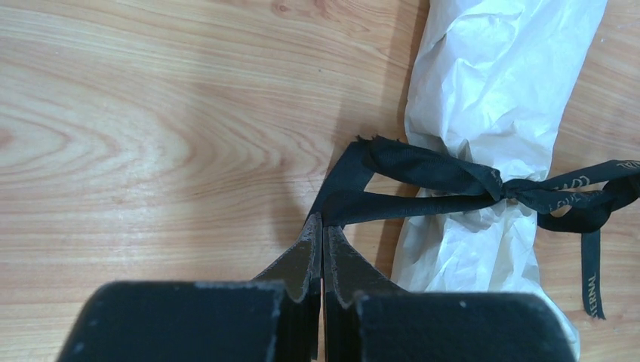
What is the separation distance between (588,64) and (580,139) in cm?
5.7

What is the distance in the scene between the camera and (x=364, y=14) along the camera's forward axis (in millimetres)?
168

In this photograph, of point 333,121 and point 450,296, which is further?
point 333,121

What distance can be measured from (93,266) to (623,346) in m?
0.52

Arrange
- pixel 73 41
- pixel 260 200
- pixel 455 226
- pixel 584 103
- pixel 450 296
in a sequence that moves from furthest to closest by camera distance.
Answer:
1. pixel 584 103
2. pixel 455 226
3. pixel 260 200
4. pixel 73 41
5. pixel 450 296

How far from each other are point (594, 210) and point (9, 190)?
360mm

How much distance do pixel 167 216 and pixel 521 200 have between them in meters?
0.20

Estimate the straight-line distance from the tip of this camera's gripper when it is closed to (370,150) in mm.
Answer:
56

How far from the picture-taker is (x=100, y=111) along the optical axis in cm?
13.7

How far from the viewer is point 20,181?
13.2 cm

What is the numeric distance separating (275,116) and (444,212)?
11.0cm

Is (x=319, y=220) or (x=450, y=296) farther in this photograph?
(x=319, y=220)

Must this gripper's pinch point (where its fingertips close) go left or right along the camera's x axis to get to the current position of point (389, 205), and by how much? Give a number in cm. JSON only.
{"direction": "right", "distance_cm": 3.8}

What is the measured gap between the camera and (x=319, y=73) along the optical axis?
167 millimetres

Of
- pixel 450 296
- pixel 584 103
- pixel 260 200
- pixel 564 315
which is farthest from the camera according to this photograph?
pixel 564 315

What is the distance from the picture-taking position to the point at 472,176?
0.18 metres

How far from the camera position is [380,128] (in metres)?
0.19

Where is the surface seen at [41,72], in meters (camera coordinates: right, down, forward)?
(-0.112, -0.044, 0.126)

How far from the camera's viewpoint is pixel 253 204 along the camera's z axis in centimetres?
17.1

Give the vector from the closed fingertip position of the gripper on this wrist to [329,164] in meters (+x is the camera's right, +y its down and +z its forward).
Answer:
(0.003, -0.028, 0.032)

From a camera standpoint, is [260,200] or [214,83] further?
[260,200]

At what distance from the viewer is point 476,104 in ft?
0.62

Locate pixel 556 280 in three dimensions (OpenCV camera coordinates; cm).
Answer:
(20.8, 8.7, 29.0)

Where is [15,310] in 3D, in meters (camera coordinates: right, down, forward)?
(-0.137, 0.056, 0.142)

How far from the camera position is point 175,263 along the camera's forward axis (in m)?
0.16

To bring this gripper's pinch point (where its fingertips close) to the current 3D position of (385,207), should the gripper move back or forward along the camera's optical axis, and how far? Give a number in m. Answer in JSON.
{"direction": "forward", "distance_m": 0.038}

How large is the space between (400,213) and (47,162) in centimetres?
17.0
